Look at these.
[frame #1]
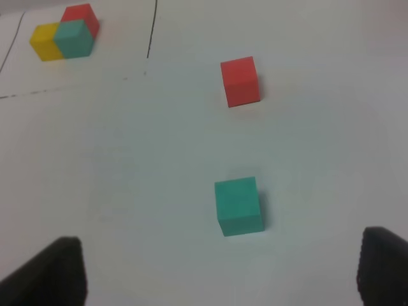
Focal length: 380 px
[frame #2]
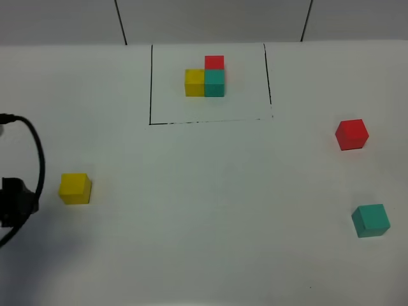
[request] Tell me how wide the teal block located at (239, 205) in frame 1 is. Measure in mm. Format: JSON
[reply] {"estimate_mm": 40}
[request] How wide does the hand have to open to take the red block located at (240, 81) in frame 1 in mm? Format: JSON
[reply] {"estimate_mm": 39}
